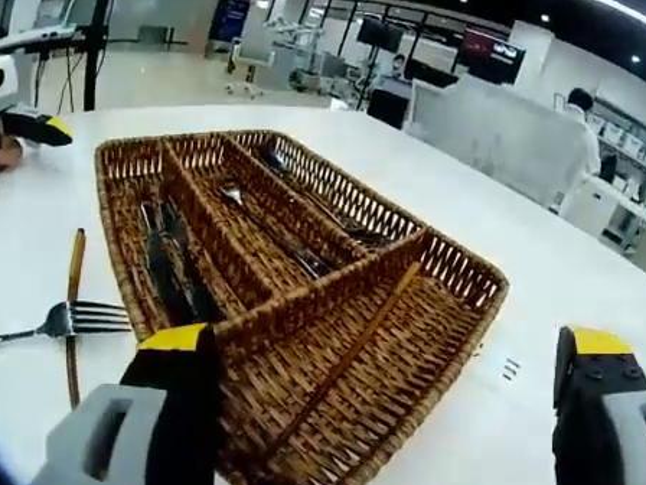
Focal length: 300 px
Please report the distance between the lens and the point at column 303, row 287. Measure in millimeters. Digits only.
188

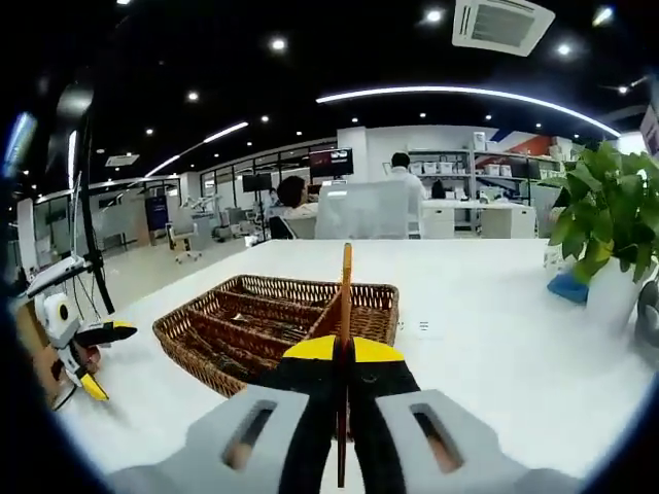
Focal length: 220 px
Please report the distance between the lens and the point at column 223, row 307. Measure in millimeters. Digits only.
299

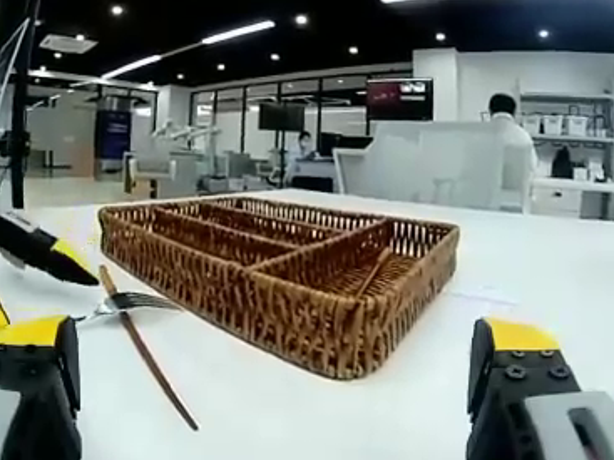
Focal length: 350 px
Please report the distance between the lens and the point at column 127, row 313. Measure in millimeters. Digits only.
248

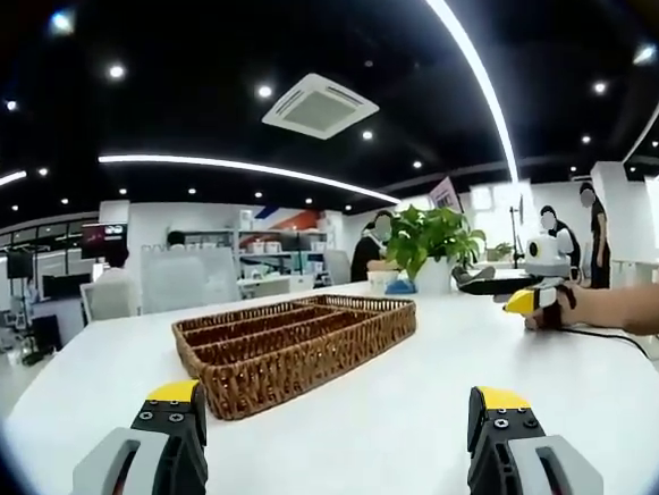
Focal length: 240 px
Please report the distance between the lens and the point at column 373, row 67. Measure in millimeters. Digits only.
1878

